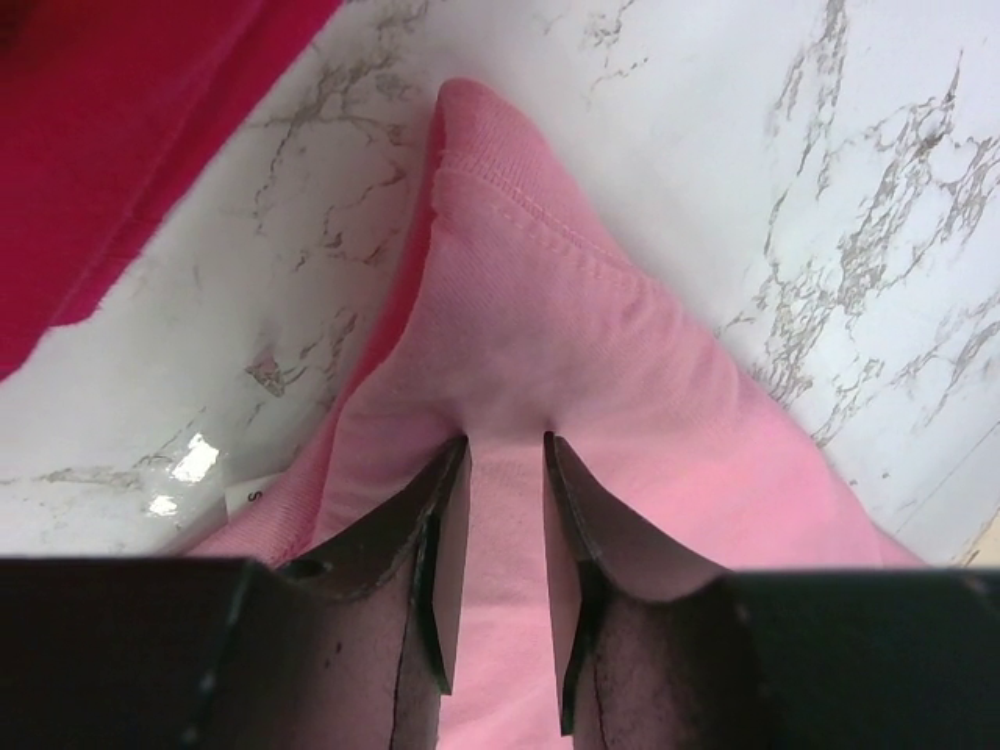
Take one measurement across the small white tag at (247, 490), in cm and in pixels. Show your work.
Physical size ≈ 1.2 cm
Endpoints: (225, 505), (276, 473)
Size in the image = sqrt((276 - 225)^2 + (505 - 473)^2) = 60 px
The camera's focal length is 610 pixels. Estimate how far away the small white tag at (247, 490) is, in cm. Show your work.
Depth = focal length * physical size / size in the image = 610 * 1.2 / 60 = 12.2 cm
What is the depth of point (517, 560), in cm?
17.7
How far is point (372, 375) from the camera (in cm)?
12.6
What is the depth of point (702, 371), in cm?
16.7
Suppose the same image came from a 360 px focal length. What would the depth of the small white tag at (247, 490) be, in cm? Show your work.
Depth = focal length * physical size / size in the image = 360 * 1.2 / 60 = 7.2 cm
